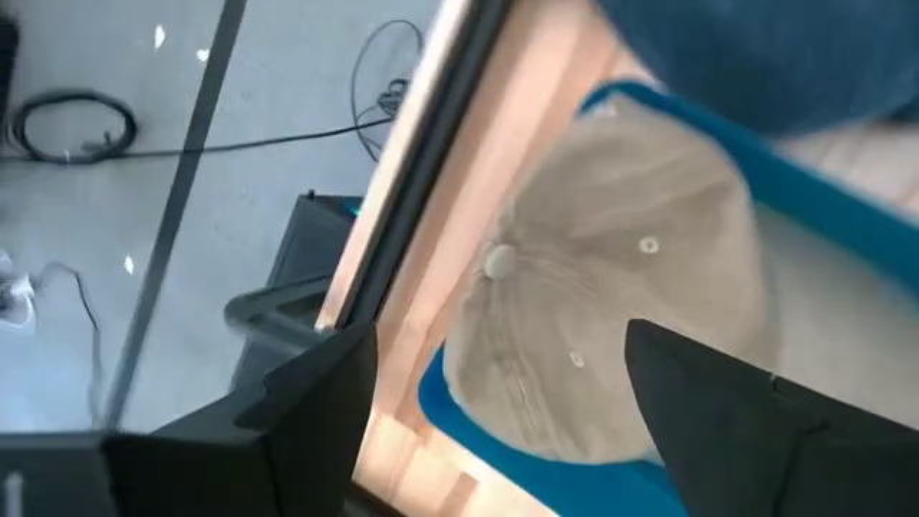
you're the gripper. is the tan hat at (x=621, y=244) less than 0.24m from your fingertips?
yep
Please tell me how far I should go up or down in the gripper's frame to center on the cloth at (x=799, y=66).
0.067m up
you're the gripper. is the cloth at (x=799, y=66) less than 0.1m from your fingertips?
nope
